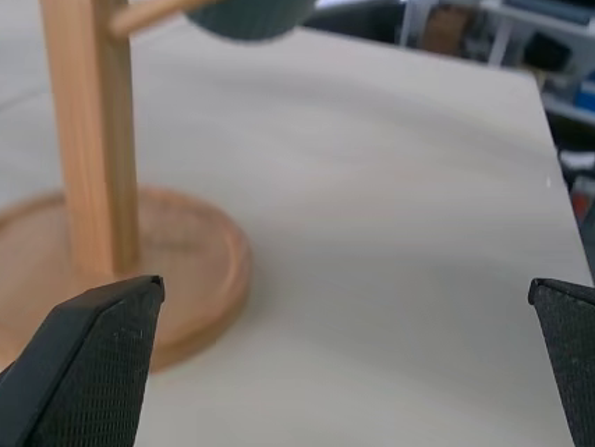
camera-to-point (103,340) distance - 74 mm
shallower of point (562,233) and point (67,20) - Point (67,20)
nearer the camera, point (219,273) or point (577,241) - Point (219,273)
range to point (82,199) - 212 mm
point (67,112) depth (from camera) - 194 mm
